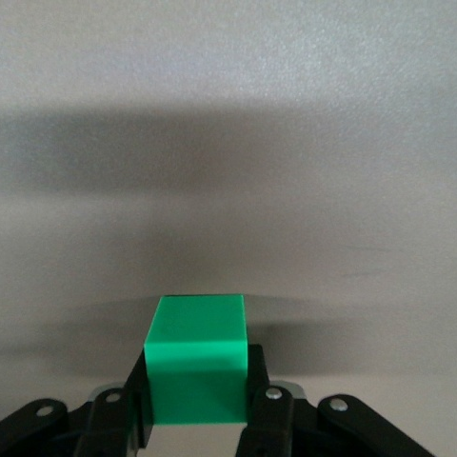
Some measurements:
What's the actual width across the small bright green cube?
3 centimeters
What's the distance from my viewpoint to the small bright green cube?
12 centimeters
